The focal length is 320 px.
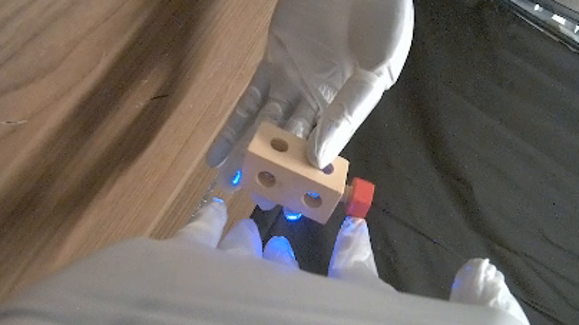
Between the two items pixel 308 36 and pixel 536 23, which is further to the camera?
pixel 536 23

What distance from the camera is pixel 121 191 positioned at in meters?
0.305

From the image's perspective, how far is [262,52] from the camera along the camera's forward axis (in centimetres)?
45.0

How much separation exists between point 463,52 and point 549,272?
0.595 meters

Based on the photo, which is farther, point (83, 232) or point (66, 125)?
point (83, 232)

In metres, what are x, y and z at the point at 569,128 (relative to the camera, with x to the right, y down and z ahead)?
(0.783, -0.089, 0.837)

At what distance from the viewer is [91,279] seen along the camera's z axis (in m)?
0.071

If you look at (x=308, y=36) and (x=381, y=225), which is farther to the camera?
(x=381, y=225)

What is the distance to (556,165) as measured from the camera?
79.5 centimetres

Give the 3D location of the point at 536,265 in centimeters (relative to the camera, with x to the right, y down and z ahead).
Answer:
(60.0, 22.9, 69.4)

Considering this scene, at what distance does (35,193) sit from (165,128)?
0.122m

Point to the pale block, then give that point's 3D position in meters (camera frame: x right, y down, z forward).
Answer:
[298,175], at (0.007, 0.009, 0.212)

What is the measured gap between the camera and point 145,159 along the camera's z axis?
0.319m

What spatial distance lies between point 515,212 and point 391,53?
737 mm

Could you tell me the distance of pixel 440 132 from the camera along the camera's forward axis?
0.824 m

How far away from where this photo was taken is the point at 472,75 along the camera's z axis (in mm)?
892

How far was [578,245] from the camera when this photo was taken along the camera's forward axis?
71.2 cm

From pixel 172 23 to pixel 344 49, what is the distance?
0.141 metres
